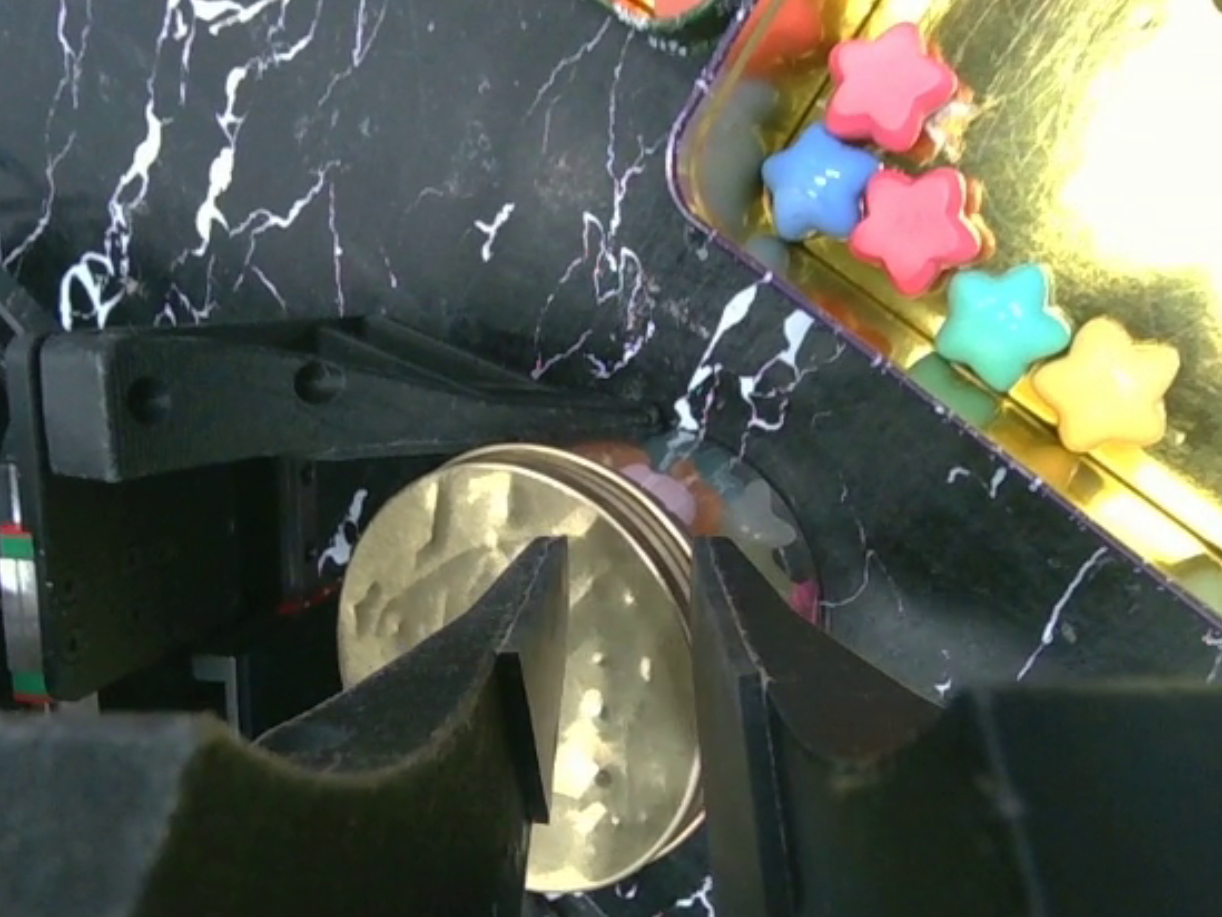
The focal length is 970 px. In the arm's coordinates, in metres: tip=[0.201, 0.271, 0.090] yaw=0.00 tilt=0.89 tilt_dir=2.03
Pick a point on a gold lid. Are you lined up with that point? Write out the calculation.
Gold lid: at (517, 495)
Going straight down, the gripper lands at: (793, 479)
Error right in the image ≈ -0.028 m
Error up in the image ≈ 0.005 m
Image right, in the arm's axes = (cos(yaw), sin(yaw)) = (cos(0.00), sin(0.00)) = (1.000, 0.000)
Image up, in the arm's axes = (-sin(yaw), cos(yaw)) = (0.000, 1.000)
Move = error right · image right + error up · image up = -0.028 · (1.000, 0.000) + 0.005 · (0.000, 1.000) = (-0.028, 0.005) m
New position = tip + move = (0.201, 0.271) + (-0.028, 0.005) = (0.173, 0.276) m
Distance to move = √((-0.028)² + 0.005²) = 0.028 m
Lined up (within 0.02 m)? 0.028 ≥ 0.02, so no
